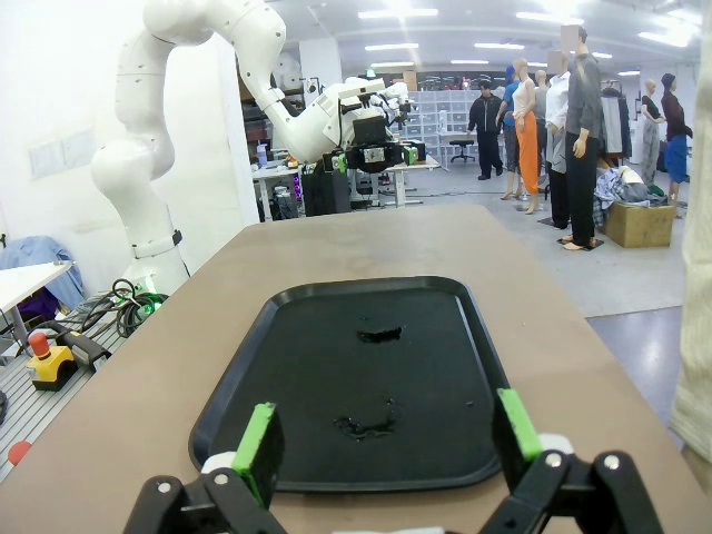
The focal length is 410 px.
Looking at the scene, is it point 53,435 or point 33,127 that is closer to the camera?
point 53,435

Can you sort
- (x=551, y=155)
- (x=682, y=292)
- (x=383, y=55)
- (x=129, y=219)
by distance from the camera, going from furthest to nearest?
(x=383, y=55) > (x=551, y=155) > (x=682, y=292) > (x=129, y=219)

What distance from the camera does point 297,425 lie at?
0.308 m

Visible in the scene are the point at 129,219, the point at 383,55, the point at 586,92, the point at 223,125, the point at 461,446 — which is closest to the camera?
the point at 461,446

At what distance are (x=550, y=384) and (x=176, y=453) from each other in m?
0.311

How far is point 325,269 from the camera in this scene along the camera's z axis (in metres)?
0.624

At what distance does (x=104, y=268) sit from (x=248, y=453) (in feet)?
8.196

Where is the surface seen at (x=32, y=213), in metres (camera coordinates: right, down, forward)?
(-2.008, -0.426, 2.007)

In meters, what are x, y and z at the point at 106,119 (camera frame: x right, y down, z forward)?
(-1.291, -0.856, 1.782)

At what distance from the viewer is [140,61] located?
2.234ft

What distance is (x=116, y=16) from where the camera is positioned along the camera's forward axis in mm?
1528

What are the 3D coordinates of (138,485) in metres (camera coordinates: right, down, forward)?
(-0.161, 0.158, 0.256)

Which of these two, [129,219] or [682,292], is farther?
[682,292]

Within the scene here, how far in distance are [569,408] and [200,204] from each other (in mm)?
1912

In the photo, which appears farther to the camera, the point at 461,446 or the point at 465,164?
the point at 465,164

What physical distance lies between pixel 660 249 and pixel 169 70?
357.2cm

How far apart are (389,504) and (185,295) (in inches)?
19.49

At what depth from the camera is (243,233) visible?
0.937m

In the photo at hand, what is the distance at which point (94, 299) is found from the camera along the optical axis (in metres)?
0.951

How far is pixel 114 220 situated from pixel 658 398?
9.352 ft

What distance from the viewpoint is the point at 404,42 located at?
4761 millimetres

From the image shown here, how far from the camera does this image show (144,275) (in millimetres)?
820

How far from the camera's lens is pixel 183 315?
542 millimetres
